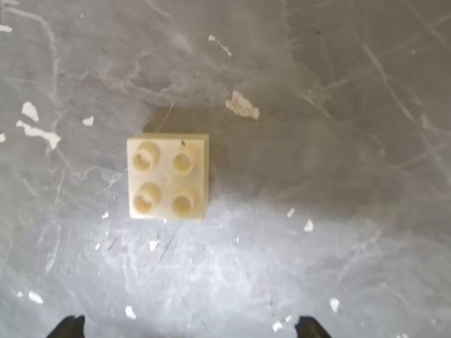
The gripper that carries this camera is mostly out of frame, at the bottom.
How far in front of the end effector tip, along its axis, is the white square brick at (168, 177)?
4.9 cm.
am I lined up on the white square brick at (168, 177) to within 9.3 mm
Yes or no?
No.
